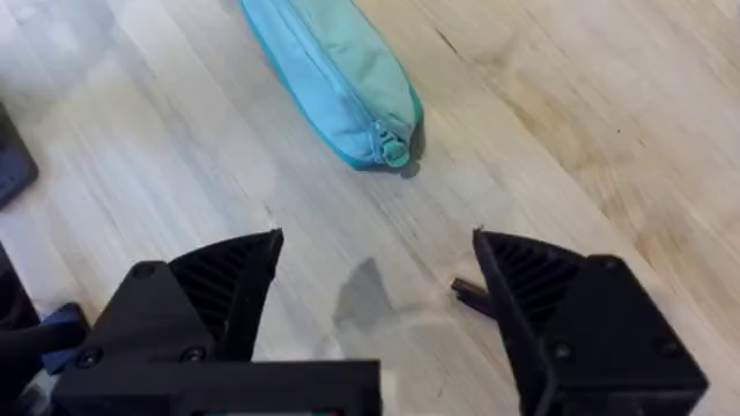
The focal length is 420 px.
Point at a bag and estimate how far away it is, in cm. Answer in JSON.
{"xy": [330, 56], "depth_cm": 28.2}
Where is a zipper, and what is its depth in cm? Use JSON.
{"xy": [389, 146], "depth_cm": 29.7}
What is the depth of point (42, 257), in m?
0.405
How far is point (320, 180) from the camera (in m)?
0.367
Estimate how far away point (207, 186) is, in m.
0.385
